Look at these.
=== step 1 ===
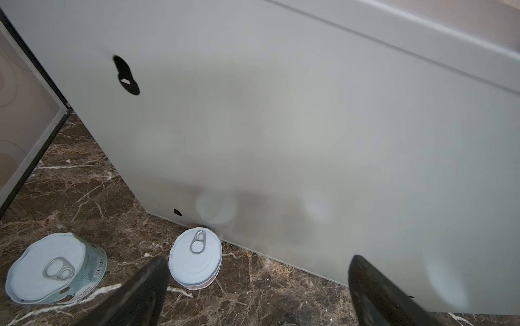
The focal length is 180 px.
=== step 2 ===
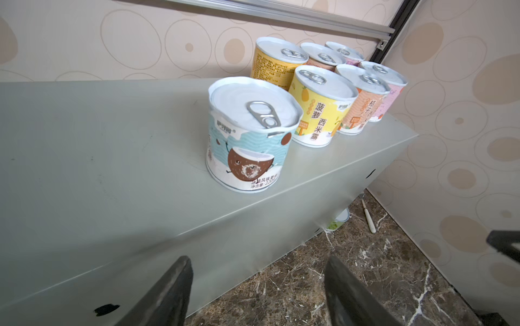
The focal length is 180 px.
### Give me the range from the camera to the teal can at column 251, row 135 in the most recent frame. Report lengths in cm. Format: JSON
{"value_cm": 11.8}

